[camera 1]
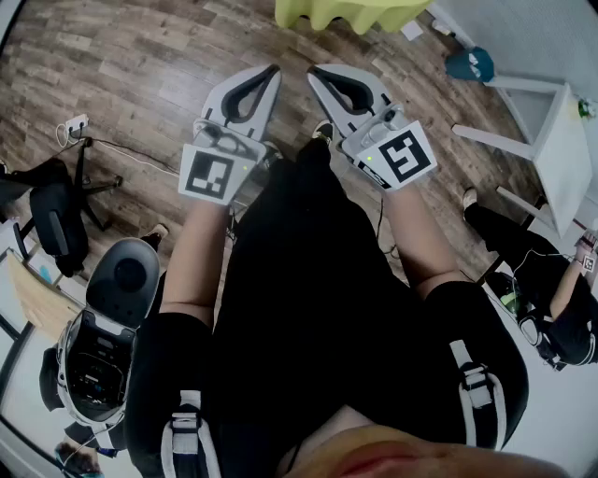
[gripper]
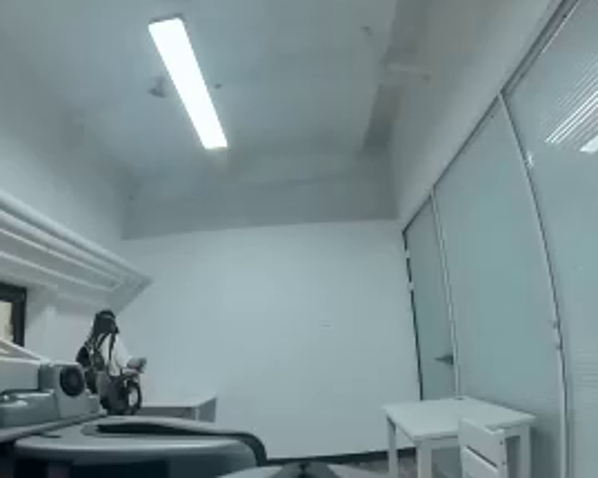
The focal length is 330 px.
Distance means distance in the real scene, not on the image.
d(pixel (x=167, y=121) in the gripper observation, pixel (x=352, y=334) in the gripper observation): 9.2 feet
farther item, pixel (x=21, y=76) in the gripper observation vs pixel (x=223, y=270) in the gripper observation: Pixel (x=223, y=270) in the gripper observation
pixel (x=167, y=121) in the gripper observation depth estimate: 10.3 feet
